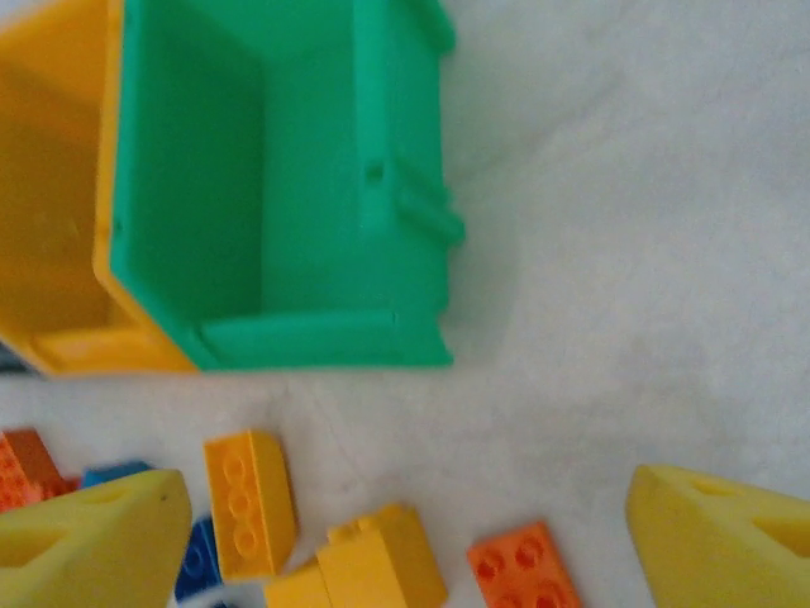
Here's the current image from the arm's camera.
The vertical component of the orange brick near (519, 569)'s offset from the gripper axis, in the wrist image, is 9.2 centimetres down.
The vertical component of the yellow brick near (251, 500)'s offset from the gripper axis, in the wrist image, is 10.6 centimetres down.
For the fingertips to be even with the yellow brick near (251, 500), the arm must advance 9.4 centimetres.
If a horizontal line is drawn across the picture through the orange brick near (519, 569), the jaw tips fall above it.
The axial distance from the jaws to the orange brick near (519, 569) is 5.1 centimetres.
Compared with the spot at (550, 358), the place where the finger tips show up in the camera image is lower.
